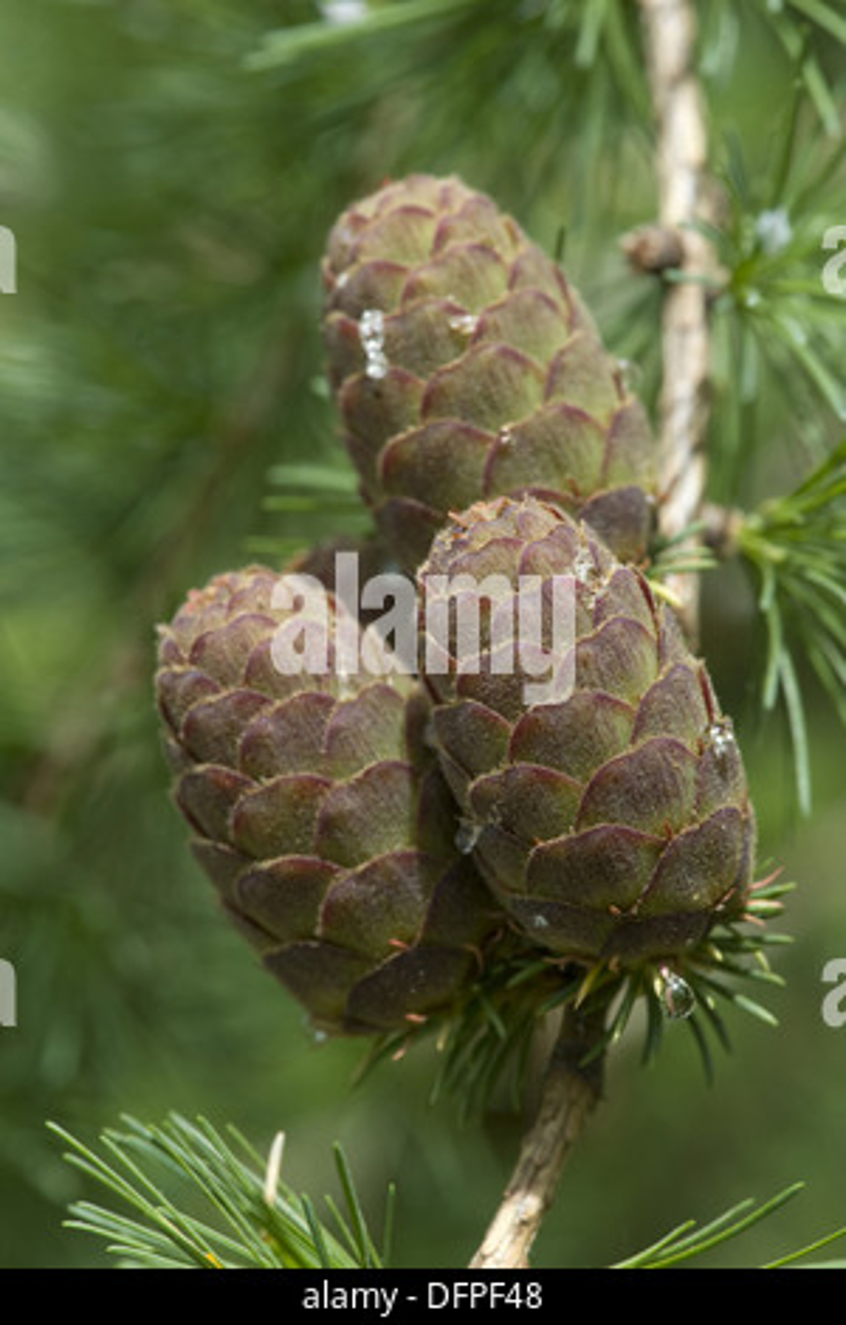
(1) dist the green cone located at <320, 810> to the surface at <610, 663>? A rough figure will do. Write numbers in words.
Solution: two centimetres
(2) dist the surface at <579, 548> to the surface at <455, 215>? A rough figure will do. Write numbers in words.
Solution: three centimetres
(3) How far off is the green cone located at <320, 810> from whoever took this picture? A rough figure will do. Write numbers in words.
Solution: fifteen centimetres
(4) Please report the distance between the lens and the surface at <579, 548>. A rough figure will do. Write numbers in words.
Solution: fifteen centimetres
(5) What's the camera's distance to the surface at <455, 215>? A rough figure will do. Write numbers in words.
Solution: sixteen centimetres
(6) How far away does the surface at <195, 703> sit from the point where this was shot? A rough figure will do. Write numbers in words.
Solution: fifteen centimetres
